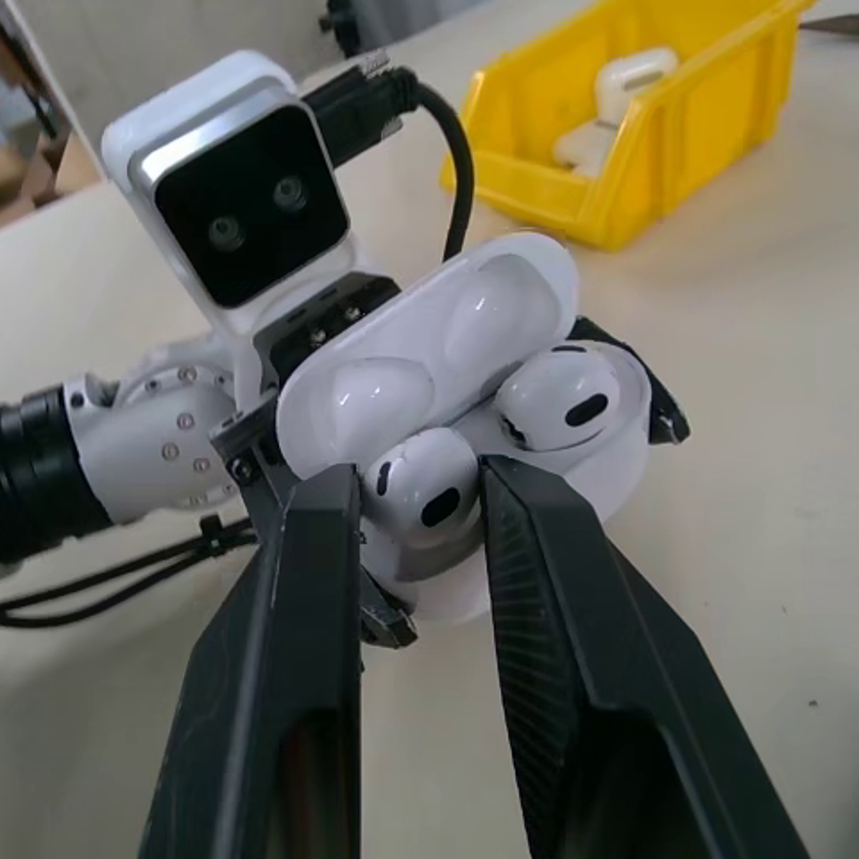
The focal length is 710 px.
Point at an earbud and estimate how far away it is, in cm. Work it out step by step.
Location: (559, 403)
Edges: (499, 420), (615, 378)
Size in pixels = √((615 - 499)² + (420 - 378)²) = 123 px
Physical size ≈ 2.1 cm
Depth = focal length · physical size / size in pixels = 710 · 2.1 / 123 = 12.1 cm
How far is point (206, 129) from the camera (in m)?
0.158
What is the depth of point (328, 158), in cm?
17.2
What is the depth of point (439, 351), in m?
0.111
